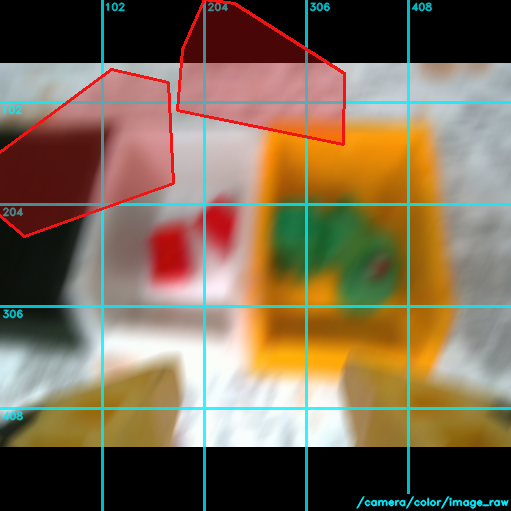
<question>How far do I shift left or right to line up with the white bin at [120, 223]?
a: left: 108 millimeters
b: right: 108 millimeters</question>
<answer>a</answer>
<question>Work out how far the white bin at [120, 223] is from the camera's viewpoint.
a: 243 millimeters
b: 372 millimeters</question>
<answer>a</answer>
